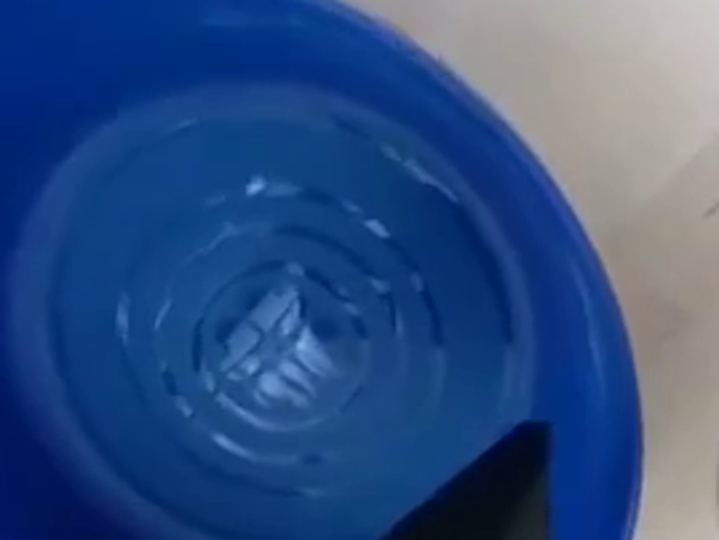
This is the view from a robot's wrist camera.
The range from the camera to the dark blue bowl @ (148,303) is 153 millimetres.
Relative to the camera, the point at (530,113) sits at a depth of 138 millimetres.
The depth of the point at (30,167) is 138 millimetres.
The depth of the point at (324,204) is 143 millimetres.
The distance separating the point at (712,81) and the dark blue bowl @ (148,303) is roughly 98 millimetres.
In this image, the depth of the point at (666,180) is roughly 135 millimetres.
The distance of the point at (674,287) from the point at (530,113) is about 37 millimetres.
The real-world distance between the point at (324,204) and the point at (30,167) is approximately 42 millimetres.
